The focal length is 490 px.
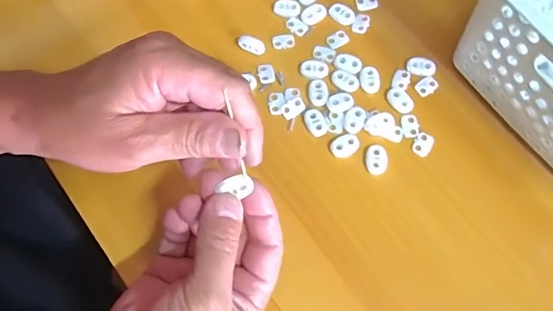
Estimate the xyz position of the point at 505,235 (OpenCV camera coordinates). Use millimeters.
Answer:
(170, 59, 368)

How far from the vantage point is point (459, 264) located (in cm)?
35.5

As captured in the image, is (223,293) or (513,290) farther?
(513,290)

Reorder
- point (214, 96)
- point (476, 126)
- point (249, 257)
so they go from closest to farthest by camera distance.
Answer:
point (214, 96)
point (249, 257)
point (476, 126)

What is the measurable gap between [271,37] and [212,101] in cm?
17.4

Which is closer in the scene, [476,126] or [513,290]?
[513,290]

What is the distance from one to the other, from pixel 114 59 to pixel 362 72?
8.38 inches

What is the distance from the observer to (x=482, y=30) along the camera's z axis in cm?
34.7

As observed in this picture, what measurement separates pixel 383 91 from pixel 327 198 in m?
0.10

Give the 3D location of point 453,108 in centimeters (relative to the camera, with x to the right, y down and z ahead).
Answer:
(14.2, -3.8, 39.9)

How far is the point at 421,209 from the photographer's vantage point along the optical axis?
0.37 metres

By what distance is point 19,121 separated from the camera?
0.851 feet

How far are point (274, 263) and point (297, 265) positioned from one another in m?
0.06

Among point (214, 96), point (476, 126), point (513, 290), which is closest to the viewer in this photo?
point (214, 96)

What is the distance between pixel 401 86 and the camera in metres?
0.40

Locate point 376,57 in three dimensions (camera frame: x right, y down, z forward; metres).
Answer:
(0.083, -0.081, 0.408)

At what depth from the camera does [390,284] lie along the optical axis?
1.135 feet

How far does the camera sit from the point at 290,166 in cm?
38.2

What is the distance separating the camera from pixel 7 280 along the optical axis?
396 millimetres

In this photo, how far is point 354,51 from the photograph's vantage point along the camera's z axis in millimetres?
412

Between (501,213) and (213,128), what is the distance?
9.49 inches

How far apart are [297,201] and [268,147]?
48 millimetres

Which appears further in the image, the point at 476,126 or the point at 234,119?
the point at 476,126
